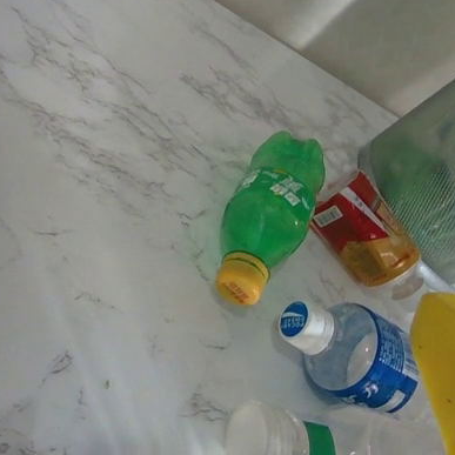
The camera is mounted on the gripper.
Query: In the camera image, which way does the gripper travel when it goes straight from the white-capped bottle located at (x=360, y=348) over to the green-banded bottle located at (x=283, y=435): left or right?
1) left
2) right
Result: 1
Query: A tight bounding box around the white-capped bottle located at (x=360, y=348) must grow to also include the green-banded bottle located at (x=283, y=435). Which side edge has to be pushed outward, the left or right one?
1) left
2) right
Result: 1
